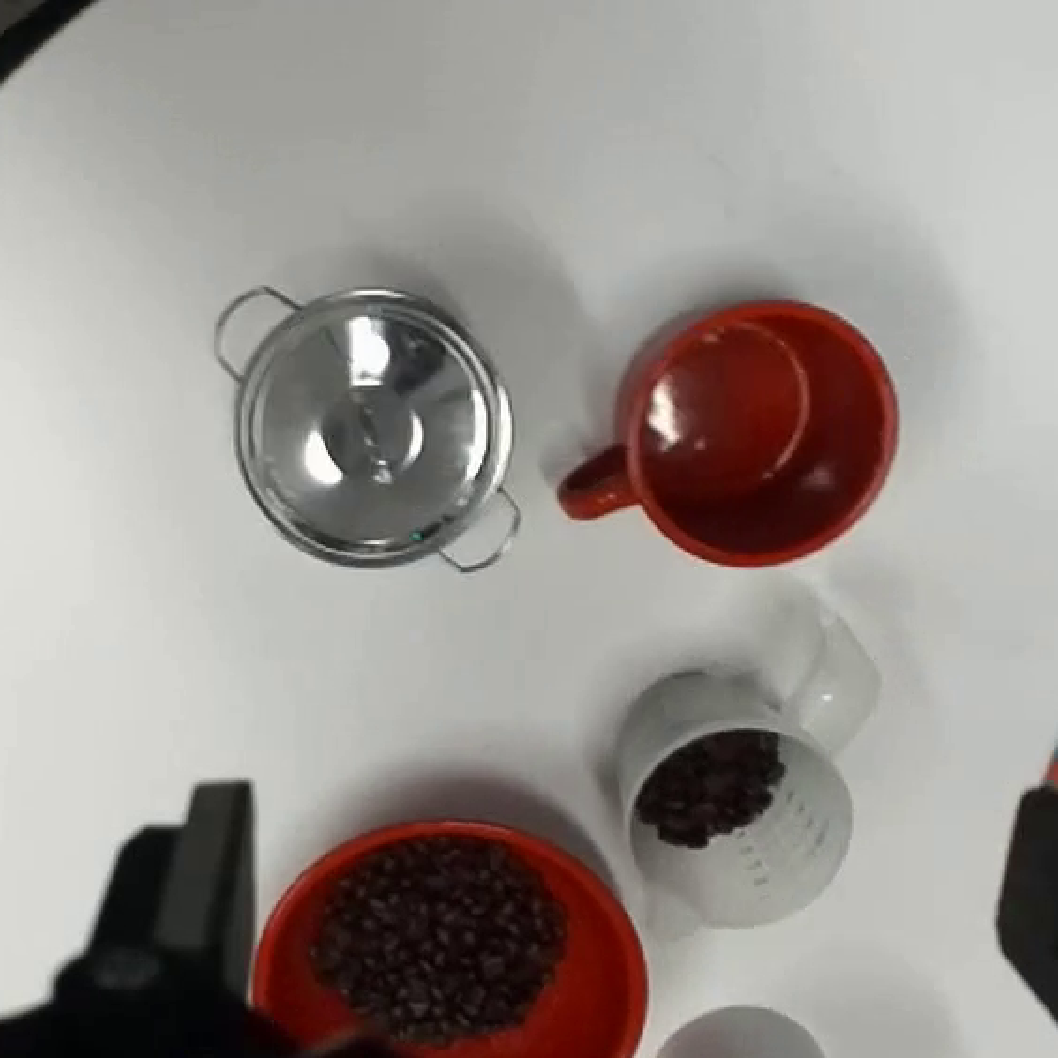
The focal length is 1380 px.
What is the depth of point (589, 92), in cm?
52.1
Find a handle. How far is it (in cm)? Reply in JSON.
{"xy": [252, 293], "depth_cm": 54.8}
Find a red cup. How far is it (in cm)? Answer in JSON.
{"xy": [751, 453], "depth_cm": 55.7}
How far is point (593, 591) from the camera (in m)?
0.583
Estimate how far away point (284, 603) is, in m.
0.591
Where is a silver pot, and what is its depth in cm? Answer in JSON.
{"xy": [376, 419], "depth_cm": 49.6}
